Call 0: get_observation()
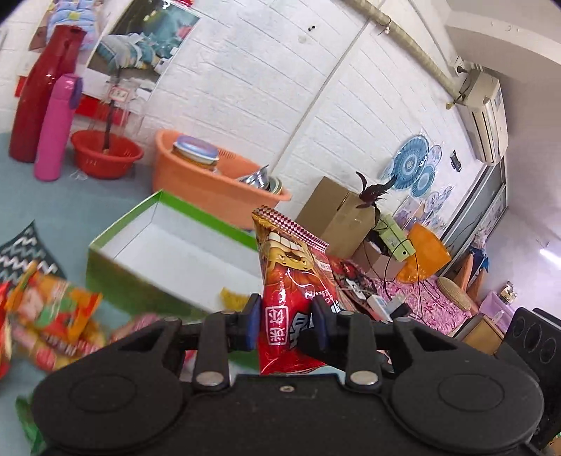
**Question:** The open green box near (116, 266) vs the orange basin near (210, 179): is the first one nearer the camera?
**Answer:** yes

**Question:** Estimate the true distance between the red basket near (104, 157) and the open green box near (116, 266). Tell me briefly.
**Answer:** About 0.308 m, straight-line.

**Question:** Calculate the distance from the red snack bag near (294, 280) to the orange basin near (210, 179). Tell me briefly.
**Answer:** Roughly 0.378 m in a straight line.

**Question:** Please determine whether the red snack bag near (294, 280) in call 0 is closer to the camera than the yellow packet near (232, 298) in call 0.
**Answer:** yes

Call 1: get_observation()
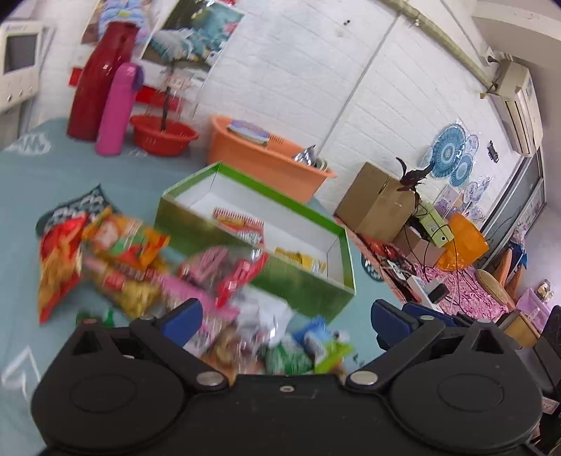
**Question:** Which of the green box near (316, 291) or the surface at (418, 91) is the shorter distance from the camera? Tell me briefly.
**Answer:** The nearer one is the green box near (316, 291).

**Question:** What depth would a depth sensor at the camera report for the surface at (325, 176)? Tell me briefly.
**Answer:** The surface at (325, 176) sits about 0.611 m away.

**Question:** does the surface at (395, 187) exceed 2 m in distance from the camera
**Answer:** no

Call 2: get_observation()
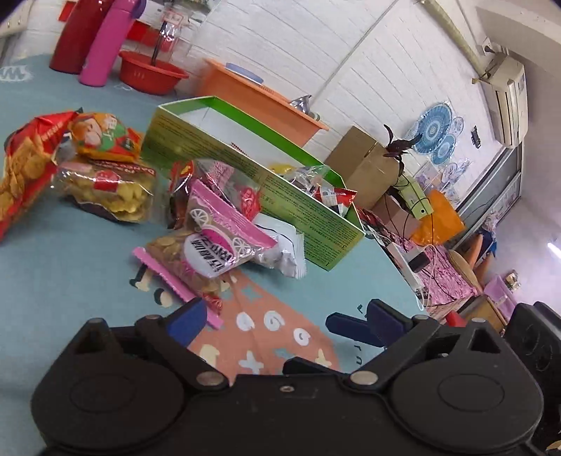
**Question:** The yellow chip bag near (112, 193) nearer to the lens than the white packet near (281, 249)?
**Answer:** yes

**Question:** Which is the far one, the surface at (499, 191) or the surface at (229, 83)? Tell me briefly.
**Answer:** I'd go with the surface at (499, 191).

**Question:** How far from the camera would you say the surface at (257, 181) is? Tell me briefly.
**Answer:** I'd say 0.265 m.

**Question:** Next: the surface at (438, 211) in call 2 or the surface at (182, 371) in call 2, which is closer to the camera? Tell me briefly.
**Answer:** The surface at (182, 371) in call 2.

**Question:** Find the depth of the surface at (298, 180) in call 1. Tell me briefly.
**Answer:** Close to 0.594 m.

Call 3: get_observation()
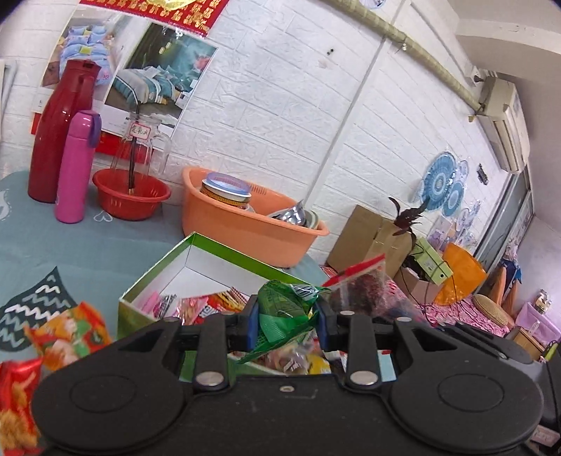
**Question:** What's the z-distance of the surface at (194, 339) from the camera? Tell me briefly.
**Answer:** Depth: 0.093 m.

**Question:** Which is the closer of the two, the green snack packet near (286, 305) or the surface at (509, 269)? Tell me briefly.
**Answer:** The green snack packet near (286, 305) is in front.

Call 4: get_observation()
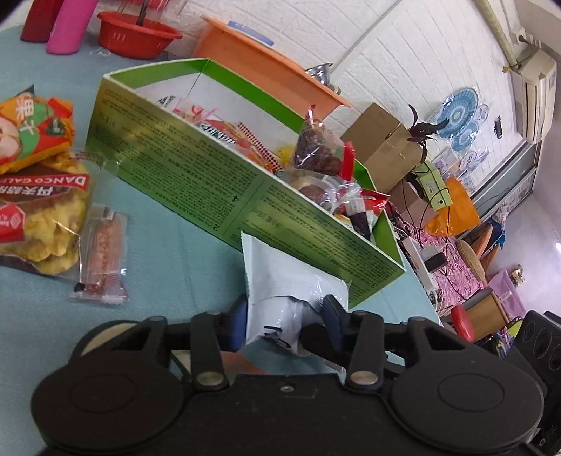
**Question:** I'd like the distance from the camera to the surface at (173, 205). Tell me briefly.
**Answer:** It's roughly 0.178 m from the lens.

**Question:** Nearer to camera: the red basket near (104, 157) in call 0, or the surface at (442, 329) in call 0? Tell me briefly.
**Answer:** The red basket near (104, 157) in call 0, by the look of it.

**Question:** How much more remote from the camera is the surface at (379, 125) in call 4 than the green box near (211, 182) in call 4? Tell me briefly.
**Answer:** Roughly 0.581 m.

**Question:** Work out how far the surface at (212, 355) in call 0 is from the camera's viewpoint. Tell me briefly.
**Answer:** 0.069 m.

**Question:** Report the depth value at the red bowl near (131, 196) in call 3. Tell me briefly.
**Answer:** That's 0.419 m.

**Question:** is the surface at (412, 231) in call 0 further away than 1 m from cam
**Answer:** yes

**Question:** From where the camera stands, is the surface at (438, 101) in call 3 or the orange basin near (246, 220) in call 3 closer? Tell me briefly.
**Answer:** the orange basin near (246, 220) in call 3

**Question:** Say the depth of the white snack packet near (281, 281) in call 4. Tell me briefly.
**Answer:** 0.150 m.

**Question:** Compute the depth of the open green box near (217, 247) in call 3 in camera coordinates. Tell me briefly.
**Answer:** It's 0.404 m away.

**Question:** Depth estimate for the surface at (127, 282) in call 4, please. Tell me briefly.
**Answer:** Roughly 0.128 m.

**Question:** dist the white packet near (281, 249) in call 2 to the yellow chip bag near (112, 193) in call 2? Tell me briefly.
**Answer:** About 0.149 m, straight-line.

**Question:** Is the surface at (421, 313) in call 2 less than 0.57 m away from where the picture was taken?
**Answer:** yes

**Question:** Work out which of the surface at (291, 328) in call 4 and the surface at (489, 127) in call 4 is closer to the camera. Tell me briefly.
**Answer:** It's the surface at (291, 328) in call 4.

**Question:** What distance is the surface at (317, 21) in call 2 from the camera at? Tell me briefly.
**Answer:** I'd estimate 0.564 m.

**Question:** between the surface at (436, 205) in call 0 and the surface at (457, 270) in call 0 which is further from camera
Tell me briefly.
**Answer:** The surface at (457, 270) in call 0.

